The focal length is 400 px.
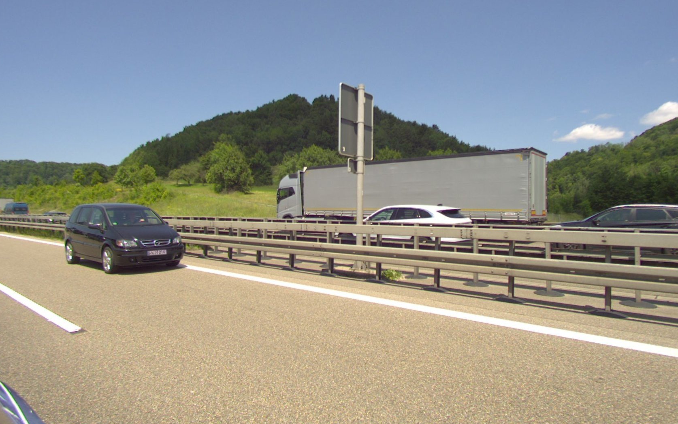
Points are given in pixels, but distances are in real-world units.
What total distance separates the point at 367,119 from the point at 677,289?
21.4 ft

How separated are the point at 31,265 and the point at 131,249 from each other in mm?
3703

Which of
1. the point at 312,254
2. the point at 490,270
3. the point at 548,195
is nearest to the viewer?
the point at 490,270

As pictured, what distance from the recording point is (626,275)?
534 centimetres

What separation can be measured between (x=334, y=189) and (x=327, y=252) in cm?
1541

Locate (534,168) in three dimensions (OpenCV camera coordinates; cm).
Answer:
(816, -175, 1690)

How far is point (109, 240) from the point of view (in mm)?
9526

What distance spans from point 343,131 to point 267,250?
339cm

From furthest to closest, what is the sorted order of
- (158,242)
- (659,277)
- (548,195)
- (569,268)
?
1. (548,195)
2. (158,242)
3. (569,268)
4. (659,277)

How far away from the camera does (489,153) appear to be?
18081mm

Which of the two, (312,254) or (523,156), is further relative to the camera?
(523,156)

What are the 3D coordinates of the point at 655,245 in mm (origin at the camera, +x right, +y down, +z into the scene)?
(4131, 429, 5344)

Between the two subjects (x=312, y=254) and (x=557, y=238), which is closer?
(x=557, y=238)

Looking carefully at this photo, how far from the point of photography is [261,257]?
42.7ft

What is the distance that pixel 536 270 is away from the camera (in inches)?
238

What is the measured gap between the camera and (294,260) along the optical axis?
39.9 feet

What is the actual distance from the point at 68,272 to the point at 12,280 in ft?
3.63

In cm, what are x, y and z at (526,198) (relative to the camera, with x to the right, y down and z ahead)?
(789, -55, 1711)

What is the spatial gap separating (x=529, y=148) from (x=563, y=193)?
7.50 ft

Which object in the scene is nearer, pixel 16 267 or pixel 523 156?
pixel 16 267

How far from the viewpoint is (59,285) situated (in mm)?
7949

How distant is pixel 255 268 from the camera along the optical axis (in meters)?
10.3

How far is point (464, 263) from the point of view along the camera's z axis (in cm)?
677
